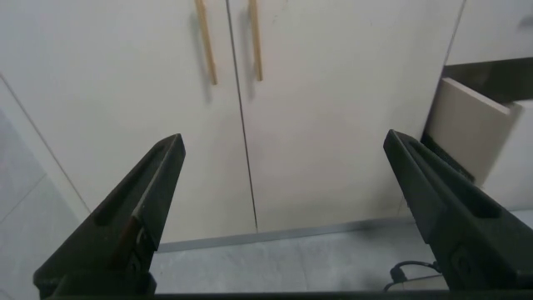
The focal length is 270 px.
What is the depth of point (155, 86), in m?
0.52
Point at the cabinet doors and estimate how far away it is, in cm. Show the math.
Pixel: (233, 100)
Edge pixels: (34, 128), (238, 102)
Size in pixels = sqrt((238 - 34)^2 + (128 - 102)^2) = 206 px
Physical size ≈ 41.4 cm
Distance from the camera = focal length * physical size / size in pixels = 270 * 41.4 / 206 = 54.3 cm
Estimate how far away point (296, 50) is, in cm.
50.3
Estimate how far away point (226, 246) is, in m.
0.87
